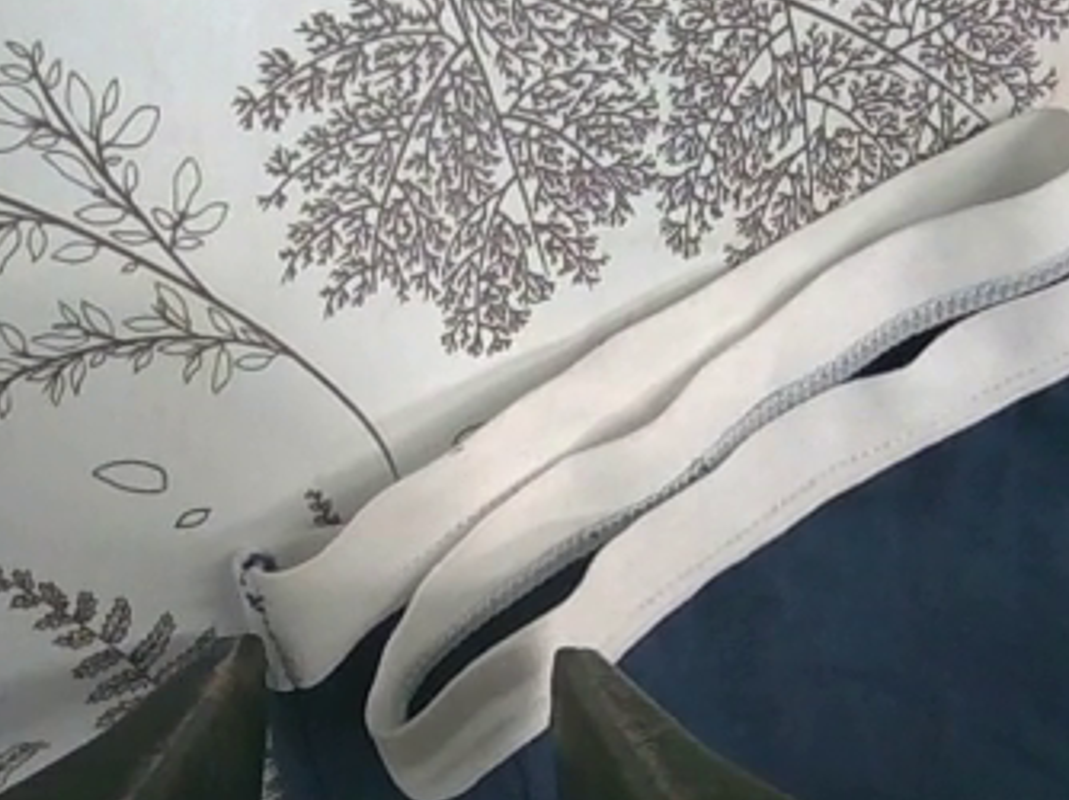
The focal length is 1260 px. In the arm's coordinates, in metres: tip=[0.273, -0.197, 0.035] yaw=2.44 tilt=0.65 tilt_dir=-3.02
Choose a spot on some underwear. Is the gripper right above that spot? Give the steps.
Underwear: pixel (923, 609)
Where the gripper would land: (363, 632)
Gap right in the image ~ 0.093 m
Gap up in the image ~ -0.016 m
Image right, in the arm's axes = (cos(yaw), sin(yaw)) = (cos(2.44), sin(2.44)) = (-0.764, 0.645)
Image up, in the arm's axes = (-sin(yaw), cos(yaw)) = (-0.645, -0.764)
Move = gap right * image right + gap up * image up = 0.093 * (-0.764, 0.645) + (-0.016) * (-0.645, -0.764) = (-0.061, 0.072) m
Goal = tip + move = (0.273, -0.197) + (-0.061, 0.072) = (0.212, -0.125) m
Distance to move = sqrt((-0.061)**2 + 0.072**2) = 0.094 m
Lined up (within 0.02 m)? 0.094 >= 0.02, so no
